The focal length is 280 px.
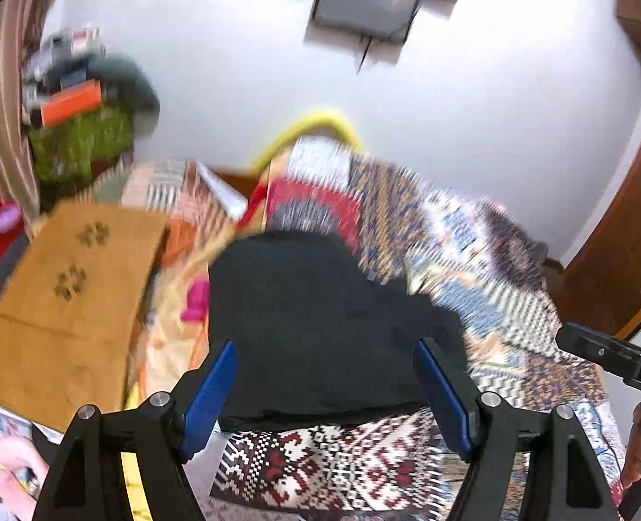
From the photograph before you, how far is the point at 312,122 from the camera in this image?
1.174 meters

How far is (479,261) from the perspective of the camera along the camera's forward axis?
0.555 meters

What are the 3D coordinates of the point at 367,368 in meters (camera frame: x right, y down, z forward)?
(0.040, 0.091, 0.224)

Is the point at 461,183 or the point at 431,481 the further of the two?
the point at 461,183

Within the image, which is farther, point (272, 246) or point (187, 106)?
point (187, 106)

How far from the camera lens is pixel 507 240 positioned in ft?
2.068

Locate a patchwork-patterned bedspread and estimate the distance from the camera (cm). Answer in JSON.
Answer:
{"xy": [484, 294], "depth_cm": 44.9}

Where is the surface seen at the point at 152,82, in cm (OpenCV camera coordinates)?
(-82.0, -87.7, 98.8)

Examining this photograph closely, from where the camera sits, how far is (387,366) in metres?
0.226

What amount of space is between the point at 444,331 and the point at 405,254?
0.734 feet

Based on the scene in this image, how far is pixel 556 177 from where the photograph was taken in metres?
1.259

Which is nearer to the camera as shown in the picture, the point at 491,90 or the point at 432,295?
the point at 432,295

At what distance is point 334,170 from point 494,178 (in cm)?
129.4

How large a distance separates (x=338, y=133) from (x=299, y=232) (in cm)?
100.3

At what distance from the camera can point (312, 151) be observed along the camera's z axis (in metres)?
0.555

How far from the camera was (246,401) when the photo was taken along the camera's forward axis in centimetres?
20.4

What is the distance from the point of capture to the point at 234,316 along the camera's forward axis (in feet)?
0.868

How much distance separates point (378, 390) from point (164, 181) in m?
0.775
